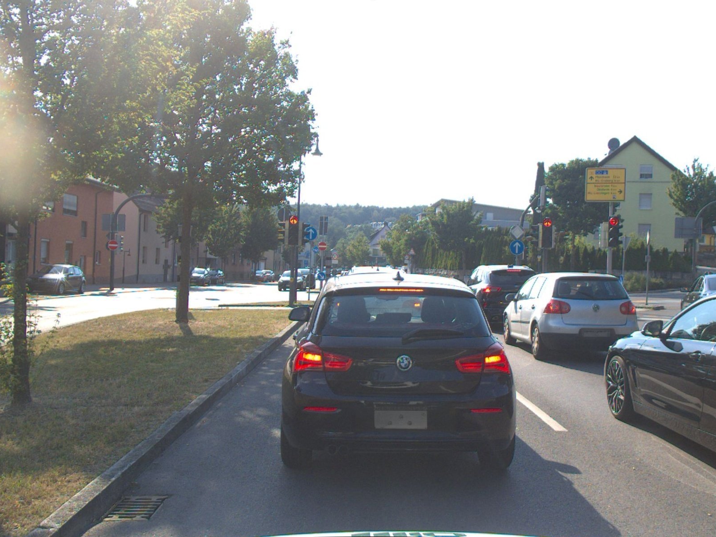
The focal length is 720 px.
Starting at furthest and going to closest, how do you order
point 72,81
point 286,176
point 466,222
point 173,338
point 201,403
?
point 466,222 > point 286,176 > point 173,338 > point 201,403 > point 72,81

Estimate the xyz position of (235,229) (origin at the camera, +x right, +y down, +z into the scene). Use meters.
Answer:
(-12.98, -3.92, 76.80)

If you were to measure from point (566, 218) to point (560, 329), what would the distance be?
139ft

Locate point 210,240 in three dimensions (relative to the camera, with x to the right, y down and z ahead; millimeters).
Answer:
(-15770, -2777, 77228)

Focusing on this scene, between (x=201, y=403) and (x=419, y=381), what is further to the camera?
(x=201, y=403)

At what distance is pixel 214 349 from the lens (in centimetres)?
1219

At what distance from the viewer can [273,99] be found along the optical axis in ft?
50.9

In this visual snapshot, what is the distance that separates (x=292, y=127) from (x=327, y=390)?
41.2 ft

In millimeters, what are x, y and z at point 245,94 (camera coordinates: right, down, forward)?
(-2334, -3419, 14945)

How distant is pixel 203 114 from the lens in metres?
15.9

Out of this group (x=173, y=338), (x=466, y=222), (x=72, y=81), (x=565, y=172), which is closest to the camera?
(x=72, y=81)

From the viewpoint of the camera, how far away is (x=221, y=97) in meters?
18.2

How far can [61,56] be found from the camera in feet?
19.4

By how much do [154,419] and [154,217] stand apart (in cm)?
6079

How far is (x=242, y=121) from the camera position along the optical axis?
14.9 metres

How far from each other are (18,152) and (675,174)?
60.5 m

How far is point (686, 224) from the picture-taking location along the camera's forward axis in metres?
54.0

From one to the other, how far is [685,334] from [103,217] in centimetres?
5284

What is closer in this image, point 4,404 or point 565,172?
point 4,404

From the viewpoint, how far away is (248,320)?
65.2 feet

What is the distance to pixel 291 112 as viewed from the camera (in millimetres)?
16322

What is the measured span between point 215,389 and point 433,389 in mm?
4060

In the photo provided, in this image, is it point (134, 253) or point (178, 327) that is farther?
point (134, 253)
